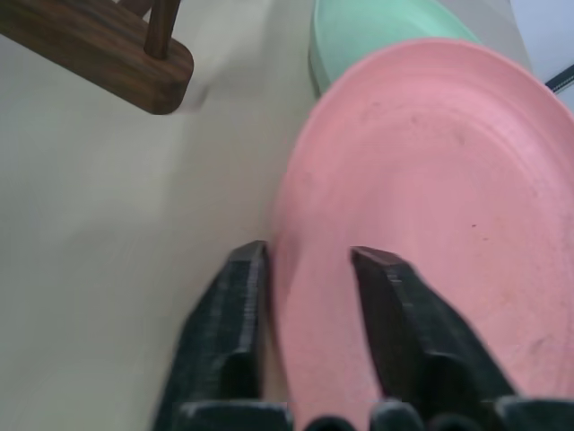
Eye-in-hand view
- How far is the spot at column 410, row 51 from me, looking through this camera (cm)?
- The depth of the spot at column 410, row 51 is 14.4 centimetres.
- How far is the spot at column 487, row 244 from me, looking through this camera (cm)?
- The picture puts the spot at column 487, row 244 at a depth of 15.9 centimetres.
- Estimate depth: the spot at column 403, row 47. I need it in cm.
- Measured from the camera, the spot at column 403, row 47 is 14.0 centimetres away.
- How far is the spot at column 490, row 223 from me, looking through this camera (cm)?
- The spot at column 490, row 223 appears at a camera distance of 16.2 centimetres.
